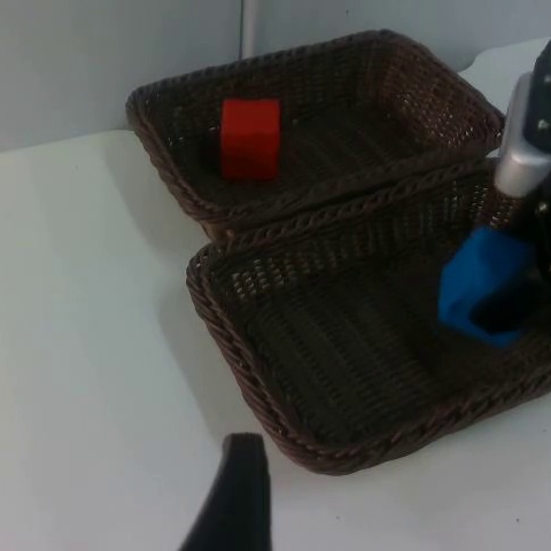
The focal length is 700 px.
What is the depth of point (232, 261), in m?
0.51
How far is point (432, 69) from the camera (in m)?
0.65
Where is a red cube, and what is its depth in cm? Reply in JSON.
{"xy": [250, 138], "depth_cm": 58.5}
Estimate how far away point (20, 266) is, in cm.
58.3
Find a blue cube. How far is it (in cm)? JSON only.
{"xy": [482, 296], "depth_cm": 44.5}
